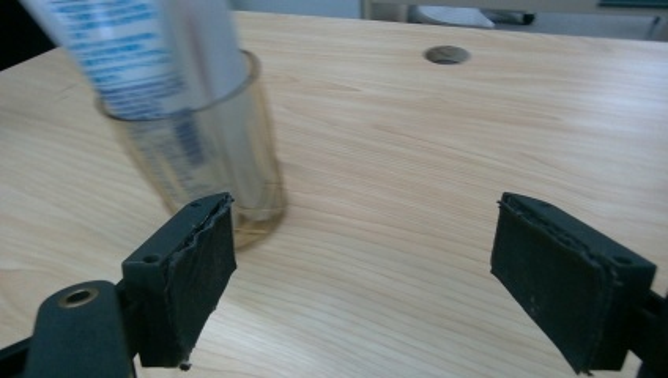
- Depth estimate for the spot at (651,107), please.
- 28.2 cm
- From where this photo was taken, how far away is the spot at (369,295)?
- 18.5 cm
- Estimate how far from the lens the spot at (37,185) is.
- 27.7 cm
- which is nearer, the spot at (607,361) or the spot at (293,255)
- the spot at (607,361)
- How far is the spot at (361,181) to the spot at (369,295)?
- 8.9 cm
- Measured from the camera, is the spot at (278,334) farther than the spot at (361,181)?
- no
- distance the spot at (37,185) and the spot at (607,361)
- 36.5 cm
